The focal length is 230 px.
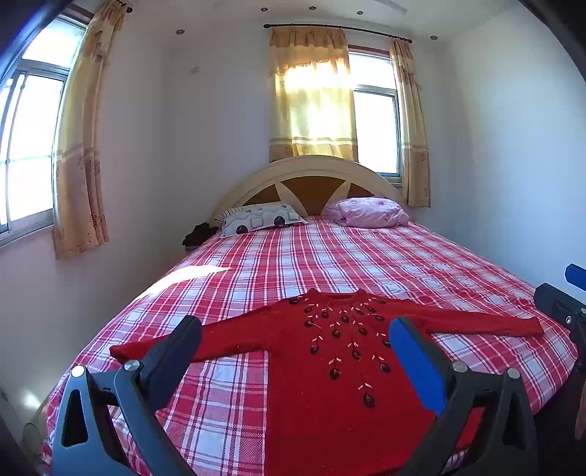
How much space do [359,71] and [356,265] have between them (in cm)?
209.4

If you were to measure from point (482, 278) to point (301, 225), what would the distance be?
1253mm

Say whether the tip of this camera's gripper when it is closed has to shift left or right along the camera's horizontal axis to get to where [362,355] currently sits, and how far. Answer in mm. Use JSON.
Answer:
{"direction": "right", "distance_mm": 139}

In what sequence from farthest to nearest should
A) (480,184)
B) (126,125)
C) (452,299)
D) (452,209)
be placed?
(452,209)
(480,184)
(126,125)
(452,299)

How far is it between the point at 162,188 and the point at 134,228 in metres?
0.584

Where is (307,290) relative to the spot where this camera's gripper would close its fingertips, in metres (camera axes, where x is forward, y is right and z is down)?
(0.573, 0.039, 0.087)

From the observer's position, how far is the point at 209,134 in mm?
1824

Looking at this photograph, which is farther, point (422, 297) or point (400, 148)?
point (400, 148)

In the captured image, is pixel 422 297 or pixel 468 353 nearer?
pixel 468 353

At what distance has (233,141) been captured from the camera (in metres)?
1.857

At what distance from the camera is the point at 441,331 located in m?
0.436

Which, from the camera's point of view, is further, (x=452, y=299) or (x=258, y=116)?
(x=258, y=116)

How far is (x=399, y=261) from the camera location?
926 mm

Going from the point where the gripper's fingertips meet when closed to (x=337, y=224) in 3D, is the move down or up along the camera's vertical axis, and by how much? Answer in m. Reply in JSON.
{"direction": "up", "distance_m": 0.239}

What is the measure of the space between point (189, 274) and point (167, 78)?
228.2 centimetres

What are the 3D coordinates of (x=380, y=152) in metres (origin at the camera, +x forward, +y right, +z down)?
(1.976, 0.852, -0.993)

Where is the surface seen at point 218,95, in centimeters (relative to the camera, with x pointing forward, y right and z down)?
(170.0, -73.3, -151.4)

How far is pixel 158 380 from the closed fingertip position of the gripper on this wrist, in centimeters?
8.6

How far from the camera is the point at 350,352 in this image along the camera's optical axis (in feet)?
1.410

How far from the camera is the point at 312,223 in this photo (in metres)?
1.713

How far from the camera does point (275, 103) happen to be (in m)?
1.706

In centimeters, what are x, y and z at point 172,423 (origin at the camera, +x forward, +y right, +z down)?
(25.2, -20.4, 28.6)

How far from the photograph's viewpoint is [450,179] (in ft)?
6.406

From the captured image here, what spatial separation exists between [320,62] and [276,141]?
0.949 metres

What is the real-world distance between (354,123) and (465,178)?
1.347 meters

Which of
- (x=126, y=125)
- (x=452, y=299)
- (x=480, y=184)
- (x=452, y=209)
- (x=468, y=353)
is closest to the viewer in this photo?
(x=468, y=353)

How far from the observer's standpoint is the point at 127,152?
129.4cm
